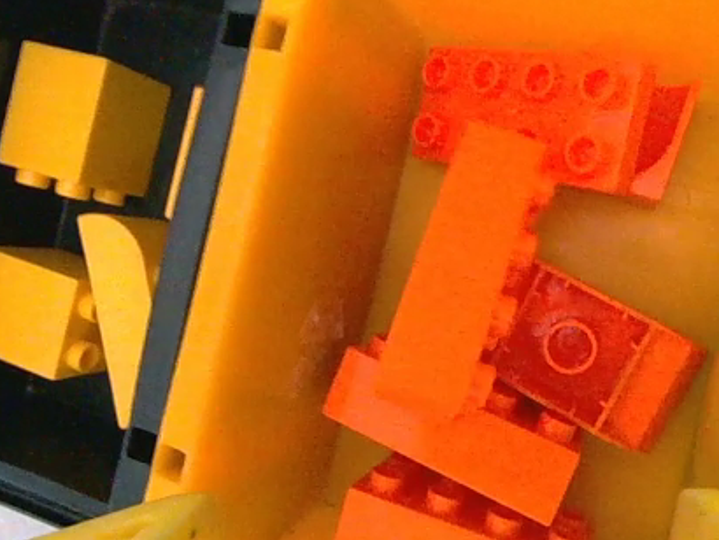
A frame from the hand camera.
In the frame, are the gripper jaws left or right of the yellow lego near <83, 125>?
right
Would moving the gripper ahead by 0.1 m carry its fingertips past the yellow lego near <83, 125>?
no
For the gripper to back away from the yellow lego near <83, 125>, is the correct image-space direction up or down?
down
